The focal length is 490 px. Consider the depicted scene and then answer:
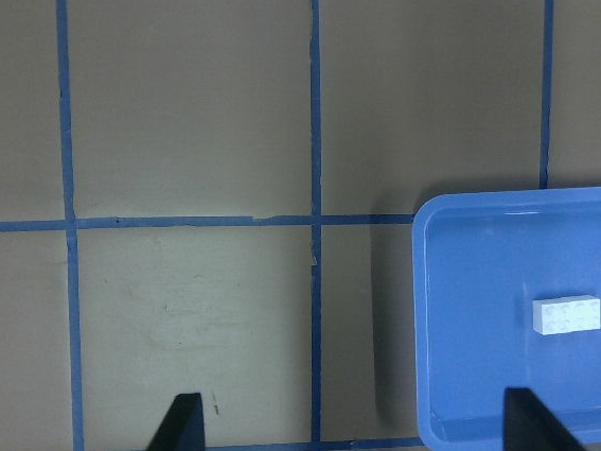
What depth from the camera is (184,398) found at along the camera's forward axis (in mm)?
141

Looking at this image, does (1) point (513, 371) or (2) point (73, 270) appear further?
(1) point (513, 371)

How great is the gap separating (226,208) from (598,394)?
0.45 metres

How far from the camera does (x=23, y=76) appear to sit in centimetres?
47.5

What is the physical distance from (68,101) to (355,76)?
0.28 metres

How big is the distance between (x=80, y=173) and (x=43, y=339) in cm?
16.9

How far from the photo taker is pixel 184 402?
138 mm

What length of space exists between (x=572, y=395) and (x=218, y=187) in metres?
0.44

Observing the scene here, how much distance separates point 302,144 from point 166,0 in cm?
19.0

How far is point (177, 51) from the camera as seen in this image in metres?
0.48

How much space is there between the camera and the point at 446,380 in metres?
0.52

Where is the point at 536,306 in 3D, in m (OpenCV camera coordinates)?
(0.247, 0.084, 0.509)

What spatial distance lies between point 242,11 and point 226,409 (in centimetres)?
40.1

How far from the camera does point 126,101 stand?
483mm

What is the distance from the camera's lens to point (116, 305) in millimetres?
496

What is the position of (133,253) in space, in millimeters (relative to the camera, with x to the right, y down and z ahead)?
(-167, 27, 493)

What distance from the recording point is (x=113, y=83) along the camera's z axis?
481mm

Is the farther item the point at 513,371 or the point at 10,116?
the point at 513,371

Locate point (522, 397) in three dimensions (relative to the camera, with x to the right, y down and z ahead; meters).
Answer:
(0.061, 0.047, 0.134)

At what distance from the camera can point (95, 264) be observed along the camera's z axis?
0.49 m
